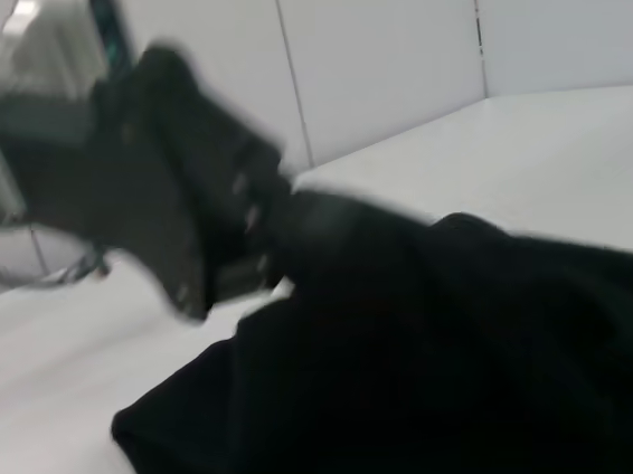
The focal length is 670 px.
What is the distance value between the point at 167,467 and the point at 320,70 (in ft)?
2.467

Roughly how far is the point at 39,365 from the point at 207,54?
50.1 cm

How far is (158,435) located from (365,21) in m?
0.810

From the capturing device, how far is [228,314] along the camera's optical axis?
0.517 metres

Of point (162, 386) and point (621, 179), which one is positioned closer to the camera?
point (162, 386)

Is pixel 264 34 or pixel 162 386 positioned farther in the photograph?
pixel 264 34

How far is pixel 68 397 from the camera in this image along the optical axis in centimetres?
44.4

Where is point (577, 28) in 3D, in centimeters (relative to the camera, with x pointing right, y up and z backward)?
(40.2, 32.1, -105.4)

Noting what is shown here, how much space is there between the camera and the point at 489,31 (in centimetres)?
116.7

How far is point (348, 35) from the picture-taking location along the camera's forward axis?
1011 millimetres

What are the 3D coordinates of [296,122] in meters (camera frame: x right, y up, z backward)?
(-0.028, 0.165, -0.981)

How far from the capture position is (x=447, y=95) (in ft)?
3.801

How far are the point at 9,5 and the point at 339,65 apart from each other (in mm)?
452

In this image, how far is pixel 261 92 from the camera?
3.071 ft

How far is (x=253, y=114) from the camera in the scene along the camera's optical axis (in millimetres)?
935

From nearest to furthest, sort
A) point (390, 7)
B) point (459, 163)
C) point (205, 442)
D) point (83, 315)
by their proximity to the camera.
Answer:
point (205, 442) < point (83, 315) < point (459, 163) < point (390, 7)

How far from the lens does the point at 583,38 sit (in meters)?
1.054

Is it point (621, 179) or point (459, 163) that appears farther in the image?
point (459, 163)

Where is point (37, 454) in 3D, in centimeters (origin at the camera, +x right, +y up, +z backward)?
(-15.6, -12.2, -38.3)

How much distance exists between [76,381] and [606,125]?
0.670 metres

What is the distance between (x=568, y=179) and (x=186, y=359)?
40.5 centimetres

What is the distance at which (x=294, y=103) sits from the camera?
97.3 centimetres

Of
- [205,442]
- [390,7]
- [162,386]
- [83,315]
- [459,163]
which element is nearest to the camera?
[205,442]
